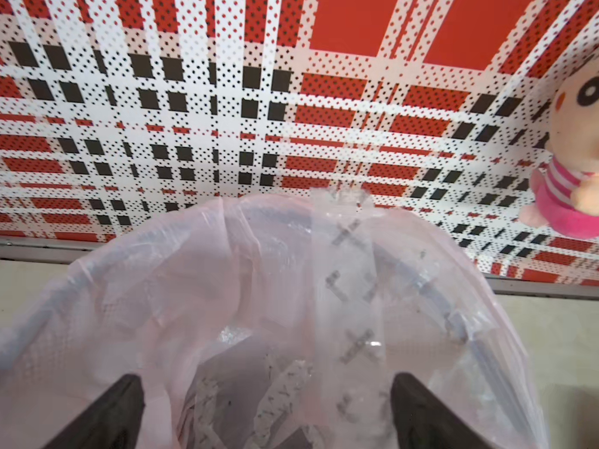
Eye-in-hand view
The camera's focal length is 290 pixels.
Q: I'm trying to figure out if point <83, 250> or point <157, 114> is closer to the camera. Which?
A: Going with point <157, 114>.
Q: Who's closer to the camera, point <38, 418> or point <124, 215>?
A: Looks like point <38, 418>.
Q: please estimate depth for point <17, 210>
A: Point <17, 210> sits about 38.4 centimeters away.
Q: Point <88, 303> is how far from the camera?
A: It's roughly 12.9 centimeters from the lens.
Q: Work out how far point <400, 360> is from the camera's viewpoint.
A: It's about 18.1 centimeters away.
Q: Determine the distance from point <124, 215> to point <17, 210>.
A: Somewhere around 15.3 centimeters.
